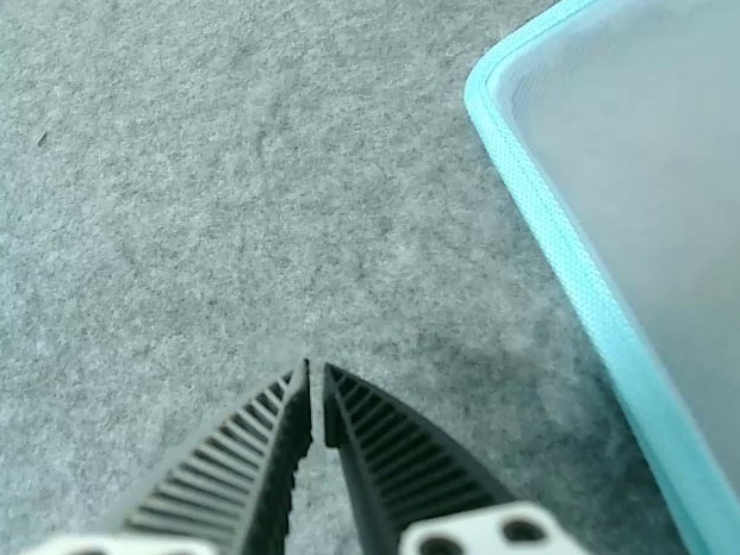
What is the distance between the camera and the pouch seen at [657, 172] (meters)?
Around 0.154 m
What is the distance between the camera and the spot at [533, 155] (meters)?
Around 0.170 m
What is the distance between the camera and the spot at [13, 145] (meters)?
Around 0.289 m
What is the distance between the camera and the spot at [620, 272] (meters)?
Around 0.149 m
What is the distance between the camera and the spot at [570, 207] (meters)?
Around 0.160 m
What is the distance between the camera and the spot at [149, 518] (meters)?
Around 0.080 m
